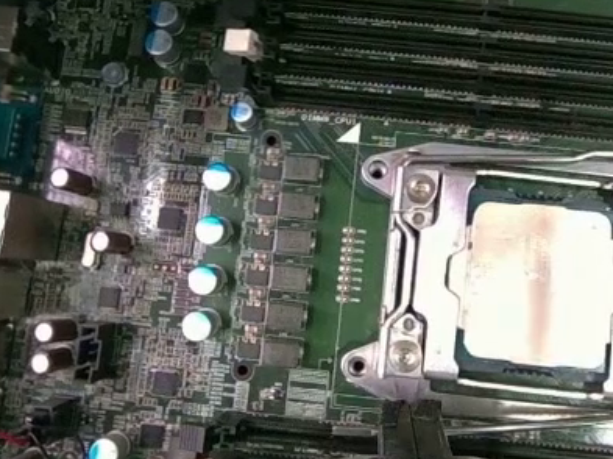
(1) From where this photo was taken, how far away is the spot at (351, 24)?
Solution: ~18.3 centimeters
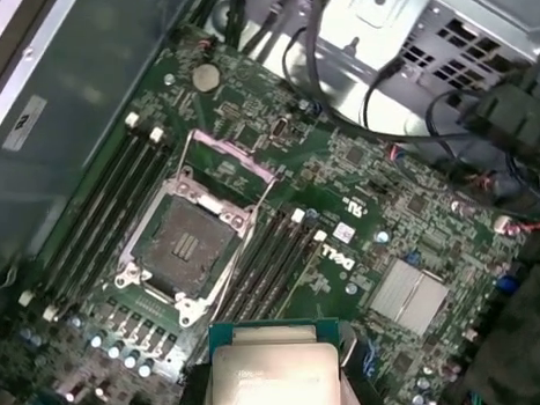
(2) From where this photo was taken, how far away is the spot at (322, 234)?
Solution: ~32.2 centimeters
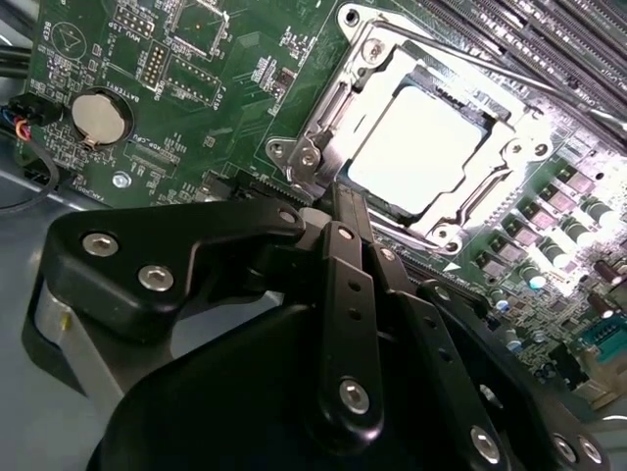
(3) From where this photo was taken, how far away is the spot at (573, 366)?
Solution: ~21.0 centimeters
